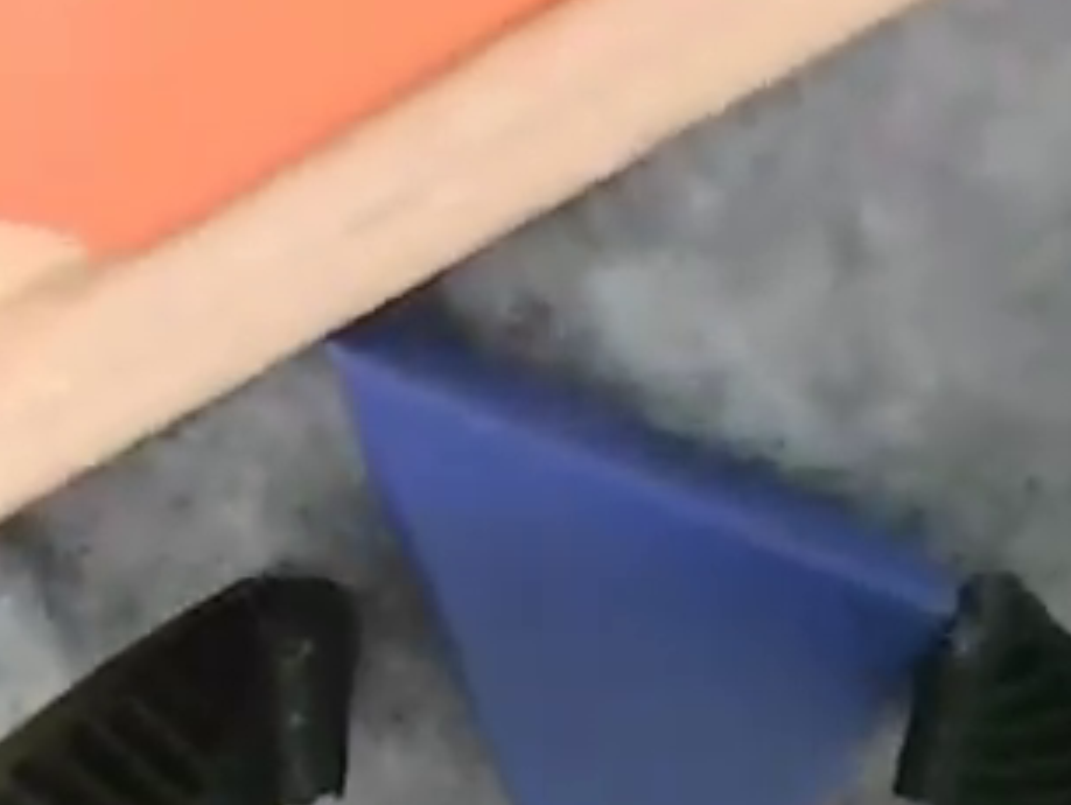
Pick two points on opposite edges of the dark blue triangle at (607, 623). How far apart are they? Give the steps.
Actual size ~ 2.9 cm
Endpoints: (464, 685), (860, 514)
Size in pixels = sqrt((860 - 464)**2 + (685 - 514)**2) = 431 px
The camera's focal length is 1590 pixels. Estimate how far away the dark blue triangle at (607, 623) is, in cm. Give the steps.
Distance from the camera = focal length * actual size / size in pixels = 1590 * 2.9 / 431 = 10.7 cm
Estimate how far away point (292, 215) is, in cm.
9.1
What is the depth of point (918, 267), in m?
0.10
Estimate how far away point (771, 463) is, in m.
0.11
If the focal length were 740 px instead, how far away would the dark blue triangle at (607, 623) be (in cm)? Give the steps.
Distance from the camera = focal length * actual size / size in pixels = 740 * 2.9 / 431 = 5.0 cm
